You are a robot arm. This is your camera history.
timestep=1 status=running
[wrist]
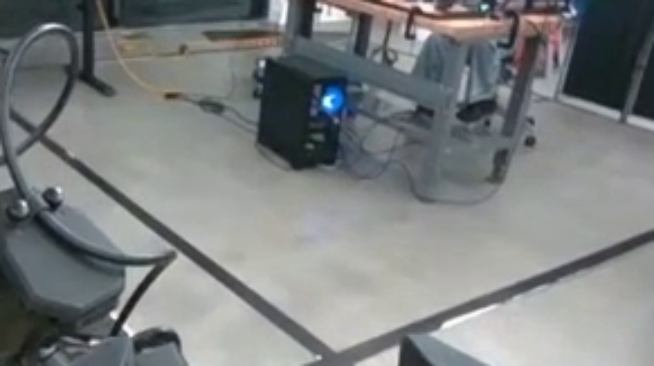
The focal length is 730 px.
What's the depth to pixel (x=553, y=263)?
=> 10.6 feet.
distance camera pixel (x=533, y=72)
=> 12.5 feet.
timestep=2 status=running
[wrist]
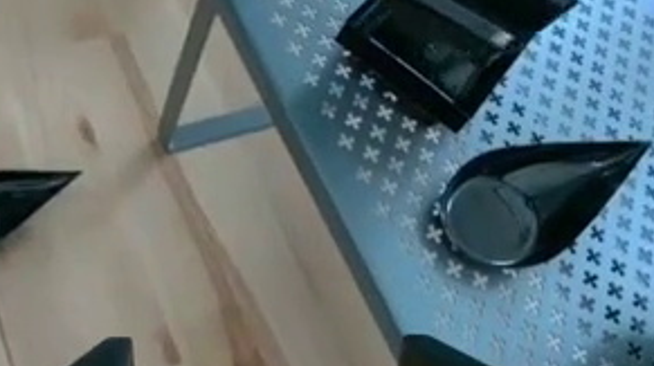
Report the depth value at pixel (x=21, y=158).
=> 1.4 feet.
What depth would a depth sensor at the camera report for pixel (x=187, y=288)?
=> 1.4 feet.
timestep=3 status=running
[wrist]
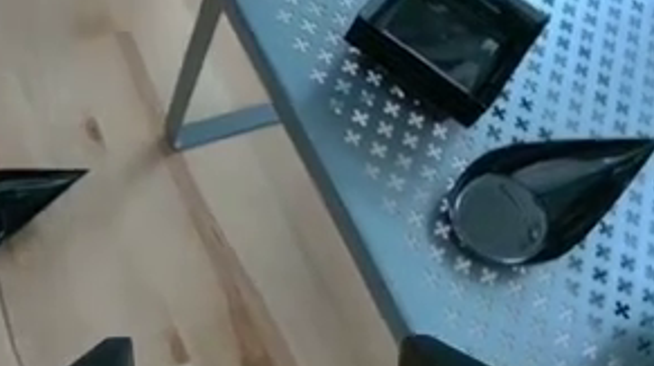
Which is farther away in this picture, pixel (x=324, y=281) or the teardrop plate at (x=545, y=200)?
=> Pixel (x=324, y=281).
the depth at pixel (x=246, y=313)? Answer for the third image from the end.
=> 8.2 feet.
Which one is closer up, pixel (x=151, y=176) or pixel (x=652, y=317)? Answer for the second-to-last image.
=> Pixel (x=652, y=317).
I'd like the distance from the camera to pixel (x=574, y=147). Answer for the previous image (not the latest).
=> 1.0 feet.
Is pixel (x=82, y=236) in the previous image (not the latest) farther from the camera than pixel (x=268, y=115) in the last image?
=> Nope.
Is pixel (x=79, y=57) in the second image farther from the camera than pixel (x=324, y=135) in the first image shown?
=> Nope.
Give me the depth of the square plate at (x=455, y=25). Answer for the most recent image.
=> 1.1 feet.
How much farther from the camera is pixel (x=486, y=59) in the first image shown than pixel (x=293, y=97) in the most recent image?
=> 11.8 feet.
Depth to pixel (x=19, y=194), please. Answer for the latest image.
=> 1.3 feet.
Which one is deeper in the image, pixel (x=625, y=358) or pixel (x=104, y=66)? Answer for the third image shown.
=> Pixel (x=104, y=66).
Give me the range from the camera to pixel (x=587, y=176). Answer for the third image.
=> 1.0 feet.
